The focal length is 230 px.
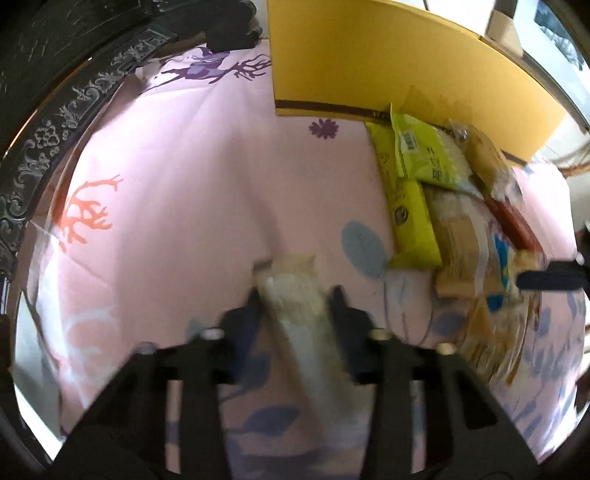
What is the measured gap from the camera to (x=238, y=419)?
0.284ft

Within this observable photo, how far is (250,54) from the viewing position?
26.9 centimetres

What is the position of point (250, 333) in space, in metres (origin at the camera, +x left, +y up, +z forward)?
(0.017, -0.039, 0.084)

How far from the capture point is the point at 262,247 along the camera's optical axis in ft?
0.419

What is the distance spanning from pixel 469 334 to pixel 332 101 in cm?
20.5

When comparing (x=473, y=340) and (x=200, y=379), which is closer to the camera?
(x=200, y=379)

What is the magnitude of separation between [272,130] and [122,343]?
7.59 inches

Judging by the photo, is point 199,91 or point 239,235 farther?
point 199,91

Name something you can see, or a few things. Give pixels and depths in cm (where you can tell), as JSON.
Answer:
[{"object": "pale beige snack packet", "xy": [295, 292], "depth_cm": 10.2}, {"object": "yellow box", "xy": [387, 63], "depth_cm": 12.6}, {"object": "red bar", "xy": [513, 222]}, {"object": "pink floral cloth", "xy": [177, 192], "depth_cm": 14.6}]

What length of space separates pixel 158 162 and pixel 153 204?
46 millimetres

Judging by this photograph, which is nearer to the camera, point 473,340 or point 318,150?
point 473,340

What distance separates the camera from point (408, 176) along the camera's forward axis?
0.128 m

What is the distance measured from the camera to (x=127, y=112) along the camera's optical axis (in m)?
0.209

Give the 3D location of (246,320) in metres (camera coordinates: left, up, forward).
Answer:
(0.019, -0.034, 0.086)

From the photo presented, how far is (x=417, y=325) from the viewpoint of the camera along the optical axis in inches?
4.11

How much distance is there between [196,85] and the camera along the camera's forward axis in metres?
0.223

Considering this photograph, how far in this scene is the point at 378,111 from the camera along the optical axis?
169mm

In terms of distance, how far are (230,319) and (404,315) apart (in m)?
0.089
